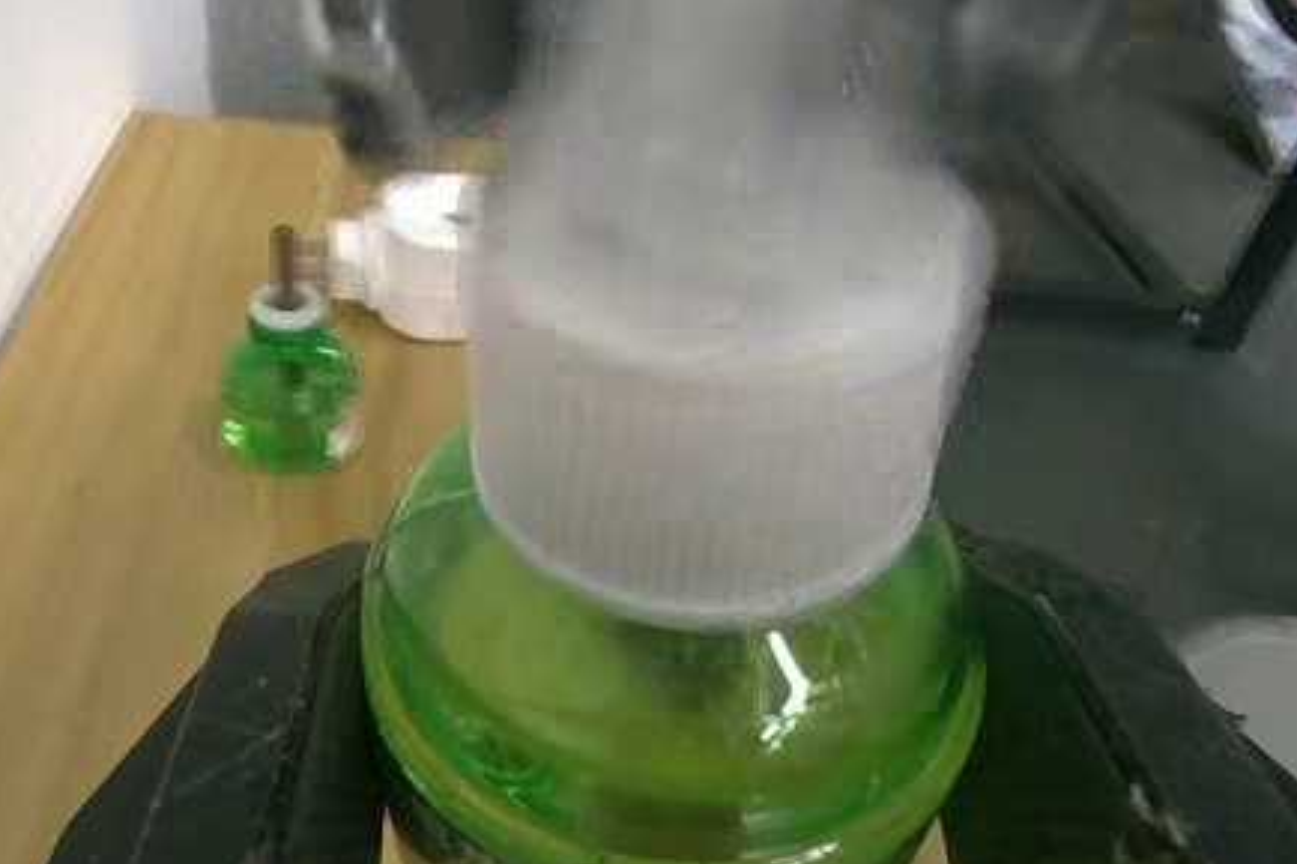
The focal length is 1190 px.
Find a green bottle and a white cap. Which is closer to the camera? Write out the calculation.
Green bottle: pixel (294, 420), depth ≈ 35.7 cm
White cap: pixel (724, 291), depth ≈ 5.3 cm
Compare the depths: 5.3 < 35.7
Closer to the camera: white cap
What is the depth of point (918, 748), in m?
0.07
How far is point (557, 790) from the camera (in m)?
0.07
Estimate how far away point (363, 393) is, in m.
0.40
